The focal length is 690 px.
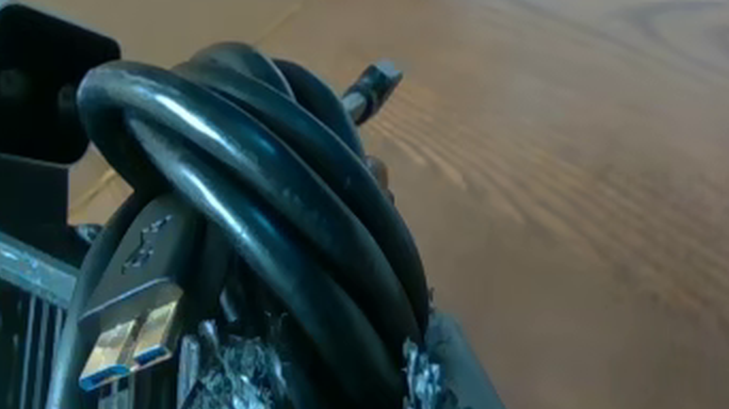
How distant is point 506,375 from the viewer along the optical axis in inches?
20.91

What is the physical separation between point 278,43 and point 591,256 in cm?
61.6

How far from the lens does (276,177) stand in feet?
0.285

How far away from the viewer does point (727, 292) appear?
49.2cm

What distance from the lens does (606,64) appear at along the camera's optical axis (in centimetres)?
67.2

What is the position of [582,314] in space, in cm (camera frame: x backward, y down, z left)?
(-53.2, 8.0, -16.1)

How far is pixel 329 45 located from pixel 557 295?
1.717ft

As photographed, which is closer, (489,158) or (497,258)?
(497,258)

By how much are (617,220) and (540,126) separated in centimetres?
13.5

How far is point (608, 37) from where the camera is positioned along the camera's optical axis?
693 millimetres

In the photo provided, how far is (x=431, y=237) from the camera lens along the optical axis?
644mm

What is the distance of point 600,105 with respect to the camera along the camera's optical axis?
2.122 feet

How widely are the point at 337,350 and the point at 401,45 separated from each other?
80.3 centimetres

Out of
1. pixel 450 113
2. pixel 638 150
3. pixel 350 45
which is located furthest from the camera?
pixel 350 45

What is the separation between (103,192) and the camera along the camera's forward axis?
38.61 inches

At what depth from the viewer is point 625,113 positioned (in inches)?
24.67

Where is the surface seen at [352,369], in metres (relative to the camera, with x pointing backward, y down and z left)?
(-0.082, 0.019, 0.001)

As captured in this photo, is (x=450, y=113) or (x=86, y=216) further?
(x=86, y=216)

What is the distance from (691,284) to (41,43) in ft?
1.529

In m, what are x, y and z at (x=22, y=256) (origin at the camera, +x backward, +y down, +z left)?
(-0.159, 0.012, 0.080)

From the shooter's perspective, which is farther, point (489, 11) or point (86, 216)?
point (86, 216)

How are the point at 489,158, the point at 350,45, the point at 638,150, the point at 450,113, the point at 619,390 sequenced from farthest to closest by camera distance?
the point at 350,45 → the point at 450,113 → the point at 489,158 → the point at 638,150 → the point at 619,390

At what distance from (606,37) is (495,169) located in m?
0.183
